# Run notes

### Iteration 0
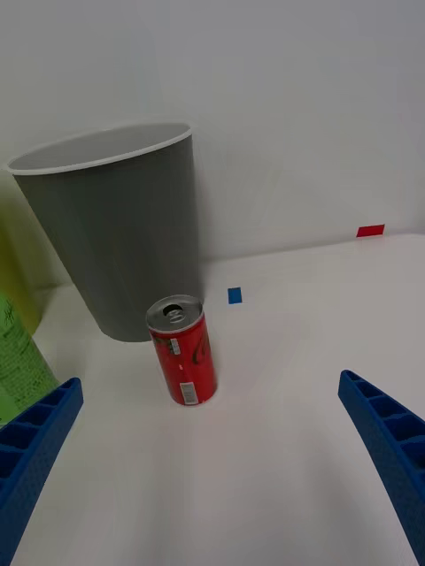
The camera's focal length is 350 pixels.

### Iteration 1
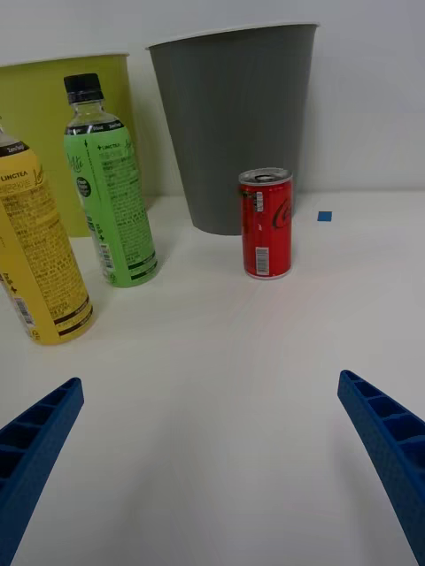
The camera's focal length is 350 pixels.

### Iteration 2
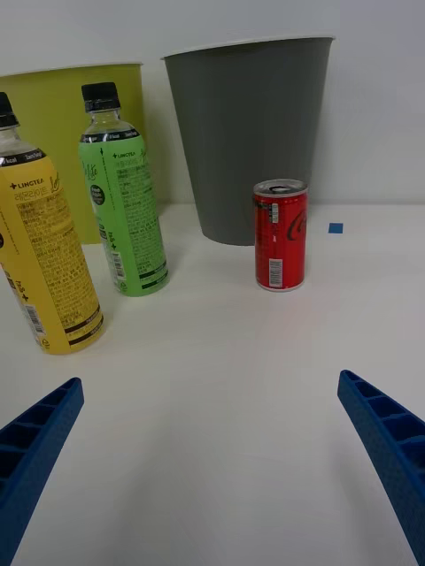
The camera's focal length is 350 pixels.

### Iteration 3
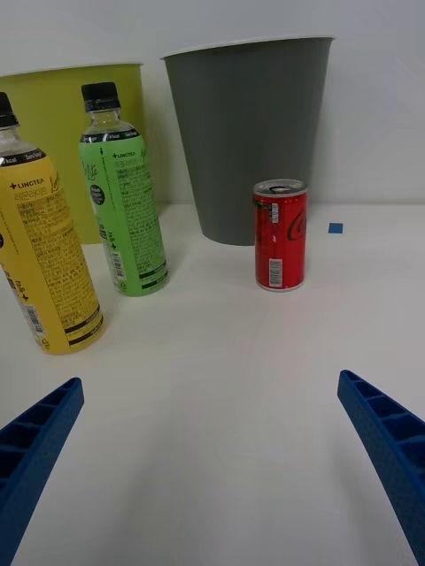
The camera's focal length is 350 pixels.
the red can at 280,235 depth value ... 0.328 m.
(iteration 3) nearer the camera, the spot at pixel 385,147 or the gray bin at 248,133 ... The gray bin at 248,133.
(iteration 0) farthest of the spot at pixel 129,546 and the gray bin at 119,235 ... The gray bin at 119,235.
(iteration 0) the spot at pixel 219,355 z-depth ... 0.400 m.
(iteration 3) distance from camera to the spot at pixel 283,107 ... 0.373 m.
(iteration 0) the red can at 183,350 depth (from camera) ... 0.302 m.
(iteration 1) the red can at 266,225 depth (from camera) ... 0.332 m.
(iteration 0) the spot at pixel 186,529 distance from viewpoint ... 0.258 m.
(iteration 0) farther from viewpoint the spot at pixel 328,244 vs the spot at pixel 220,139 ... The spot at pixel 328,244.
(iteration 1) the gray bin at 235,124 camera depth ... 0.388 m.
